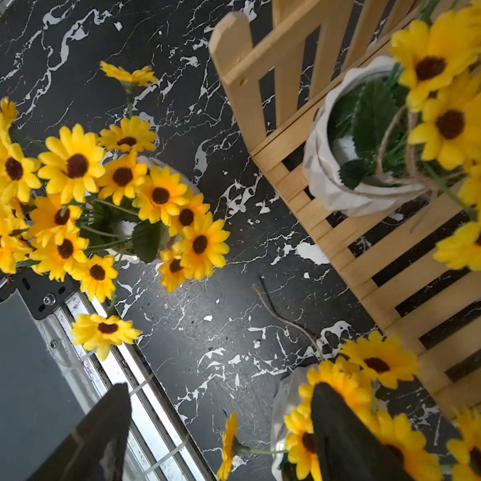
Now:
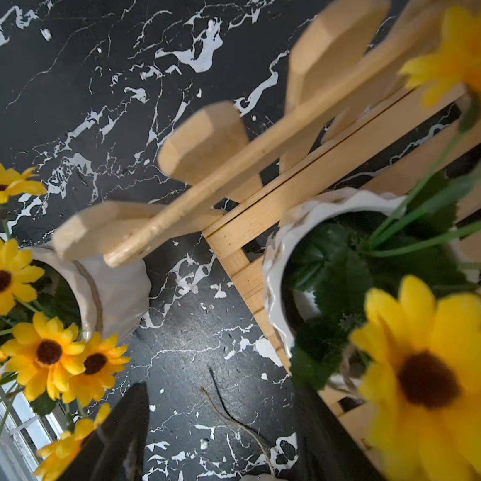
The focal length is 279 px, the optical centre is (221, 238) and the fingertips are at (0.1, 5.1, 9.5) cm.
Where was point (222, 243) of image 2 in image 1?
[265, 159]
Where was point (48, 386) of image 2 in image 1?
[162, 216]
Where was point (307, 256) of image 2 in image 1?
[344, 113]
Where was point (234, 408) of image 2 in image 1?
[282, 308]
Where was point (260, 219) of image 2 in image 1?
[297, 135]
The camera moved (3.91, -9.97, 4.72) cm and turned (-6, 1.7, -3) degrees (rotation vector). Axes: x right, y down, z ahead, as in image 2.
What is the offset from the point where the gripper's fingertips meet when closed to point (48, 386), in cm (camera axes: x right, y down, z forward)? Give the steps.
In image 1: (162, 216)
Lens distortion: small
Without the rotation = (162, 216) rotated by (6, -1.7, 3) degrees = (154, 183)
Shift in y = 183 - 386 = -203 px
Pixels from centre = 183 - 238 = -55 px
Depth = (focal length × move down - pixels from centre × move ahead) / shift = (279 × (-9.97) - (-55) × 4.72) / (-203) = (-2781.63 - (-259.6)) / (-203) = -2522.03 / (-203) = 12.4 cm
Right of the camera ≈ -7.7 cm
Down from the camera ≈ 6.1 cm
Offset = (right, down, depth) - fingertips = (-7.7, 6.1, 12.4) - (0.1, 5.1, 9.5) = (-7.8, 1.0, 2.9) cm
Between the fingers? no
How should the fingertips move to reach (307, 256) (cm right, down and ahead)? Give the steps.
In image 1: (344, 113)
Lens distortion: small, but non-square pixels can throw off triangulation
Depth by eye ≈ 12.8 cm
Right of the camera = (x - centre x) × depth / focal length = (307 - 221) × 12.8 / 279 = 3.9 cm
Down from the camera = (y - centre y) × depth / focal length = (256 - 238) × 12.8 / 279 = 0.8 cm
Offset = (right, down, depth) - fingertips = (3.9, 0.8, 12.8) - (0.1, 5.1, 9.5) = (3.8, -4.3, 3.3) cm
Between the fingers? no
